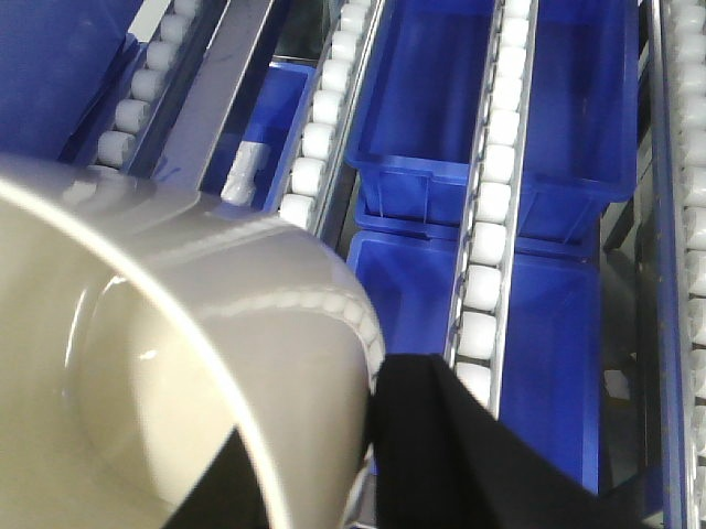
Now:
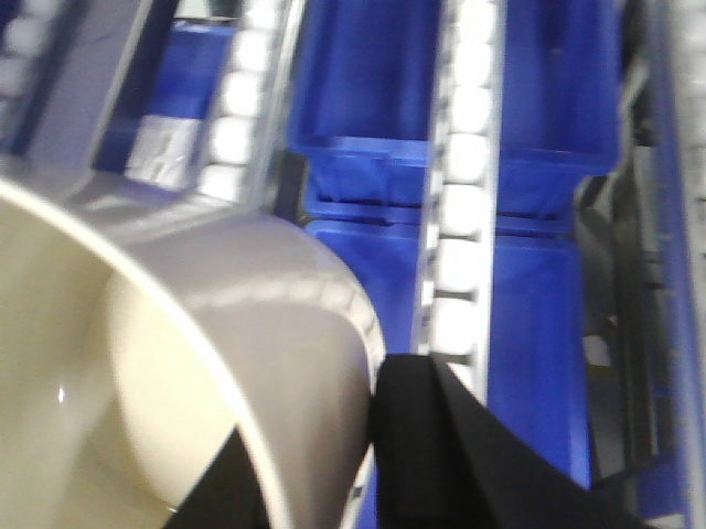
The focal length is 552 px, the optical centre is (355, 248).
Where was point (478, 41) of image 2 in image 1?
[513, 77]
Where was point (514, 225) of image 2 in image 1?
[542, 247]
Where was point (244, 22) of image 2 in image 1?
[329, 54]
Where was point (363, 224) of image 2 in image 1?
[404, 237]
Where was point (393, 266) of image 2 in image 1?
[428, 278]
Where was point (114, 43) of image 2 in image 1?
[233, 63]
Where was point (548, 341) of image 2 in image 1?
[567, 354]
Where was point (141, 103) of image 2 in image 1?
[248, 109]
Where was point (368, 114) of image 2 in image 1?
[416, 141]
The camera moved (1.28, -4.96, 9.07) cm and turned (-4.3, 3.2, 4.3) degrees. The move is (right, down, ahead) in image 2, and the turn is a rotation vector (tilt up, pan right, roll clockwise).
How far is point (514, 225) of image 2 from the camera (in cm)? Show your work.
Match in image 1: (542, 247)
Lens distortion: small
With the camera's turn undone = (542, 247) rotated by (4.3, -3.2, -4.3) degrees = (507, 193)
Disparity in y = 193 - 225 = -32 px
Pixels from centre = 193 - 248 = -55 px
Depth = (focal length · move down - pixels from centre · move ahead) / disparity = (552 · (-4.96) - (-55) · 9.07) / (-32) = (-2737.92 - (-498.85)) / (-32) = -2239.07 / (-32) = 70.0 cm
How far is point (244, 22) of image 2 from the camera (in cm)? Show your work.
Match in image 1: (329, 54)
Lens distortion: small
With the camera's turn undone = (329, 54) rotated by (4.3, -3.2, -4.3) degrees = (280, 9)
Disparity in x = 280 - 244 = 36 px
Pixels from centre = 280 - 355 = -75 px
Depth = (focal length · move right - pixels from centre · move ahead) / disparity = (552 · 1.28 - (-75) · 9.07) / 36 = (706.56 - (-680.25)) / 36 = 1386.81 / 36 = 38.5 cm
